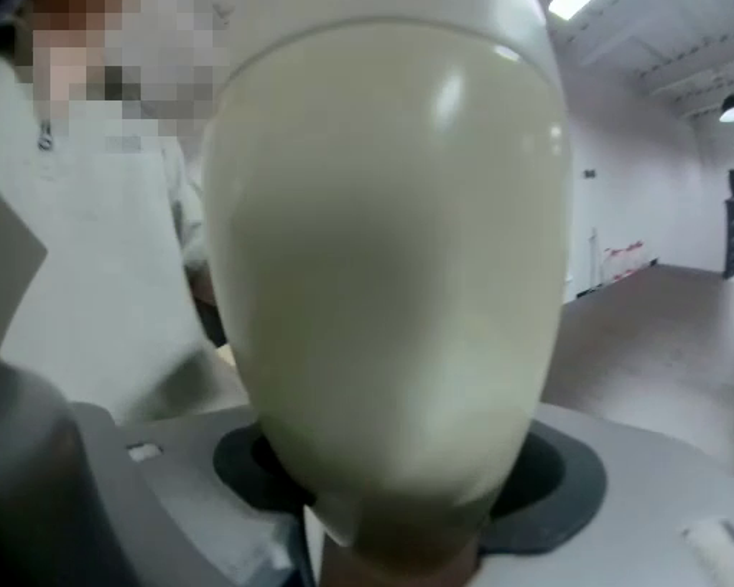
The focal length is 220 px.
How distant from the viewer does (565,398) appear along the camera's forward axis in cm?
21.7

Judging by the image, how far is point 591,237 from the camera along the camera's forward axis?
1397 millimetres

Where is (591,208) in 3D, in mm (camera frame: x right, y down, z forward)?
(2102, -829, 1338)

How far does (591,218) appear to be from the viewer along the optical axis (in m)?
1.359

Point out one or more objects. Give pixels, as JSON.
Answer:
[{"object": "travel cup", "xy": [382, 259]}]

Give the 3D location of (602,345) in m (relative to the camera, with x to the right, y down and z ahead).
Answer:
(0.437, 0.102, 0.262)

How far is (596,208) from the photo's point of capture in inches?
52.20

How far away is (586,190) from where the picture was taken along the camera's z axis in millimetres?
1306

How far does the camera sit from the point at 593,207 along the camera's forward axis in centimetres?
132.9

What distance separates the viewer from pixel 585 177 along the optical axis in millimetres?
1278

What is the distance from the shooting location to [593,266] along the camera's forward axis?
145.0cm
